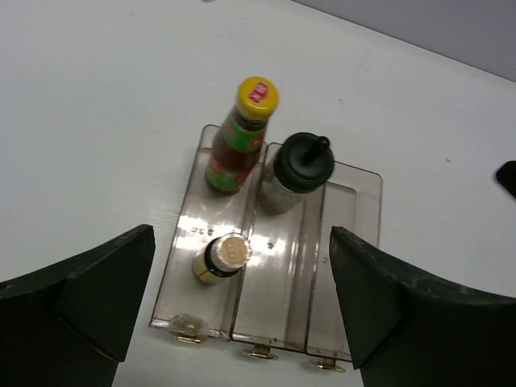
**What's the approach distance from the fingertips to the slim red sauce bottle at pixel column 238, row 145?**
approx. 13.6 centimeters

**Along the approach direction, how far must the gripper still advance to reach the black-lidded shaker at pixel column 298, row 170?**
approx. 14.4 centimeters

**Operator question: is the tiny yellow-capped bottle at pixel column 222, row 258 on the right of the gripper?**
no

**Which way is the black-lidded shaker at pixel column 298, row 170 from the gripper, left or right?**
right

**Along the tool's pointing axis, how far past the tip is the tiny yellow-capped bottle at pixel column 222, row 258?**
approx. 3.3 centimeters

